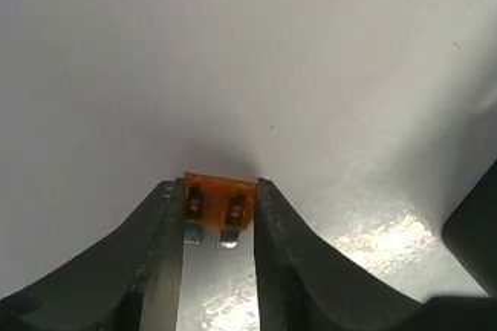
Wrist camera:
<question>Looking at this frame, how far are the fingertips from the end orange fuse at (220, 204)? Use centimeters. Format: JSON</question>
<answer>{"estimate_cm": 0.8}</answer>
